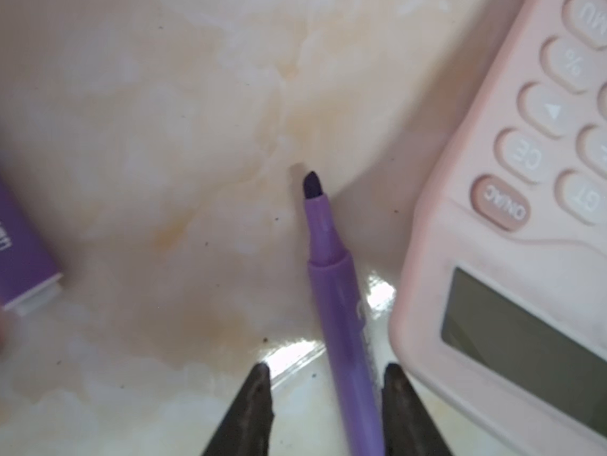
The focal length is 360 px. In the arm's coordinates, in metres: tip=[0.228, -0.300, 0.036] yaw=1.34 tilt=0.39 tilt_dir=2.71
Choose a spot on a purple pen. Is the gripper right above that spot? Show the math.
Purple pen: at (331, 265)
Spot straight below the gripper: (312, 326)
Offset right in the image ≈ 0.005 m
Offset up in the image ≈ 0.025 m
Image right, in the arm's axes = (cos(yaw), sin(yaw)) = (cos(1.34), sin(1.34)) = (0.229, 0.973)
Image up, in the arm's axes = (-sin(yaw), cos(yaw)) = (-0.973, 0.229)
Move = offset right × image right + offset up × image up = 0.005 × (0.229, 0.973) + 0.025 × (-0.973, 0.229) = (-0.023, 0.011) m
Target = tip + move = (0.228, -0.300) + (-0.023, 0.011) = (0.205, -0.289) m
Length of the move = √((-0.023)² + 0.011²) = 0.025 m
Lined up (within 0.02 m)? 0.025 ≥ 0.02, so no
